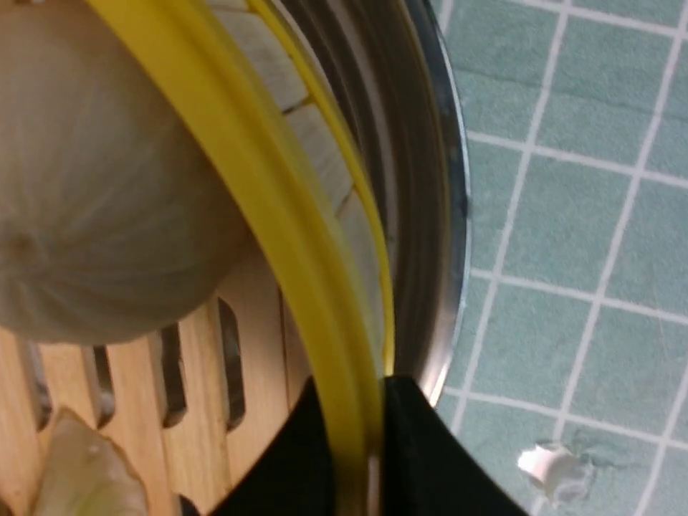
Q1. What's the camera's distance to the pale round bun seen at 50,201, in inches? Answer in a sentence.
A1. The pale round bun seen at 50,201 sits 3.7 in from the camera.

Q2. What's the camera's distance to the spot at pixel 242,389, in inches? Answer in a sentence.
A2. The spot at pixel 242,389 sits 5.2 in from the camera.

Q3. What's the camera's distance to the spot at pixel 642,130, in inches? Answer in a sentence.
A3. The spot at pixel 642,130 sits 8.7 in from the camera.

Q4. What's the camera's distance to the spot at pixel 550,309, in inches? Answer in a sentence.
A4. The spot at pixel 550,309 sits 9.4 in from the camera.

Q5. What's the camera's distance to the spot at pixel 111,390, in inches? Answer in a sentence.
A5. The spot at pixel 111,390 sits 5.4 in from the camera.

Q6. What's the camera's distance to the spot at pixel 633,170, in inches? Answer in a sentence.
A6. The spot at pixel 633,170 sits 8.8 in from the camera.

